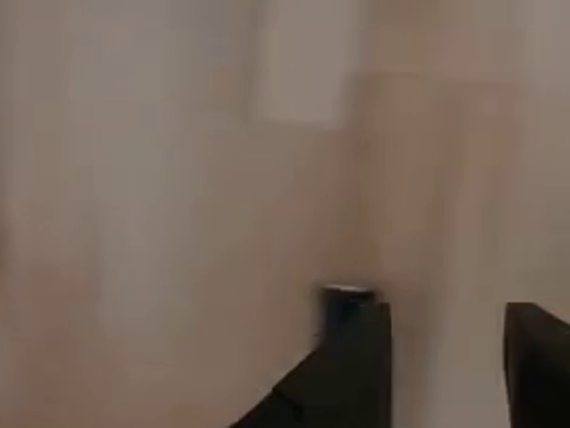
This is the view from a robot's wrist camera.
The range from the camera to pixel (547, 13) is 142mm.
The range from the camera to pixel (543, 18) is 142mm.
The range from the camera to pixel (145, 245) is 172mm.
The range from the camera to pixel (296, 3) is 157mm.
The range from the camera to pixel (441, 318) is 153mm.
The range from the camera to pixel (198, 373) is 171mm.
